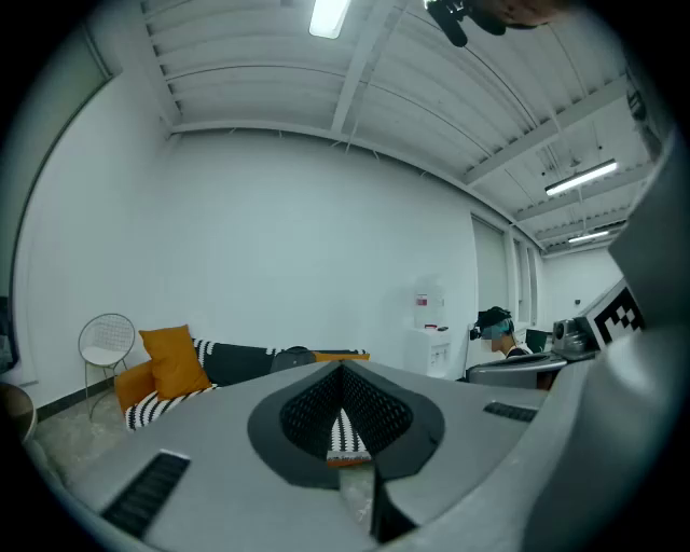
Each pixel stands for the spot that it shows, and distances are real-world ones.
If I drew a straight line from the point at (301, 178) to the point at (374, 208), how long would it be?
About 2.5 ft, straight-line.
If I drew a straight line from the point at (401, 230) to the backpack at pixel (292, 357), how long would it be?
About 5.0 ft, straight-line.
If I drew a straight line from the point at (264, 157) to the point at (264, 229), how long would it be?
About 2.6 ft, straight-line.
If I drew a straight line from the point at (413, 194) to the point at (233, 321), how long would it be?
About 7.4 ft, straight-line.
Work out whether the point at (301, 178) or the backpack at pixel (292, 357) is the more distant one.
The point at (301, 178), I'd say.
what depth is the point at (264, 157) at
Its depth is about 4.3 ft.
